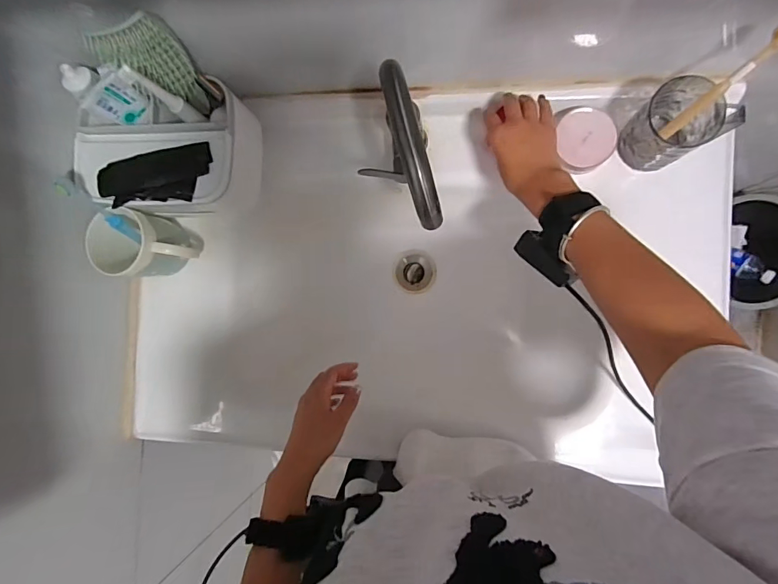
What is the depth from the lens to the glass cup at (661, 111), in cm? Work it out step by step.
Edge pixels: (630, 168), (743, 106)
Actual size across the view ≈ 15.0 cm
Size in the image = √((743 − 630)² + (168 − 106)²) = 129 px
Focal length ≈ 430 px
Depth = focal length × actual size ÷ size in the image = 430 × 15.0 ÷ 129 = 50.0 cm
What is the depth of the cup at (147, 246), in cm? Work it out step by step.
Edge pixels: (84, 242), (203, 242)
Actual size across the view ≈ 15.9 cm
Size in the image = 203 − 84 = 119 px
Depth = focal length × actual size ÷ size in the image = 430 × 15.9 ÷ 119 = 57.5 cm
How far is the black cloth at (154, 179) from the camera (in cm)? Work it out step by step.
Edge pixels: (96, 182), (213, 160)
Actual size across the view ≈ 14.3 cm
Size in the image = √((213 − 96)² + (182 − 160)²) = 119 px
Depth = focal length × actual size ÷ size in the image = 430 × 14.3 ÷ 119 = 51.7 cm
